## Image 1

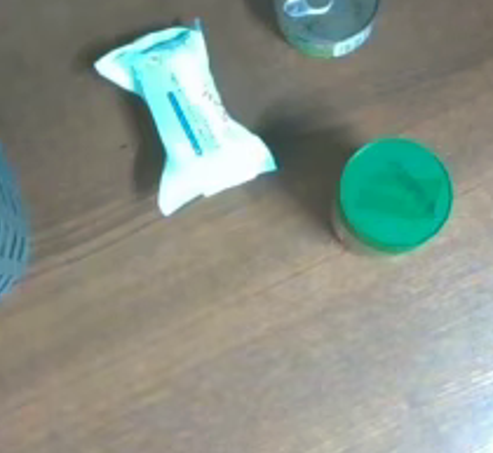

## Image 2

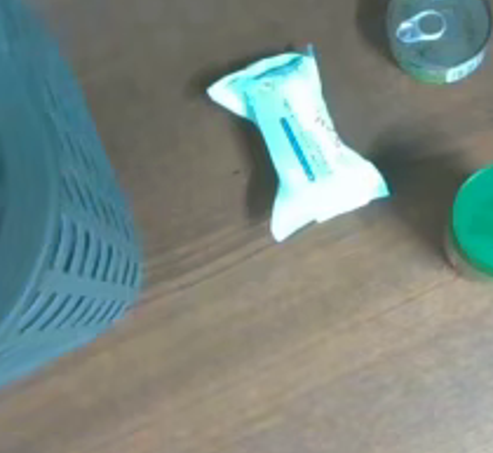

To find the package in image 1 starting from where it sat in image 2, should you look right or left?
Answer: Left.
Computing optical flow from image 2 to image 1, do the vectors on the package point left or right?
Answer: Left.
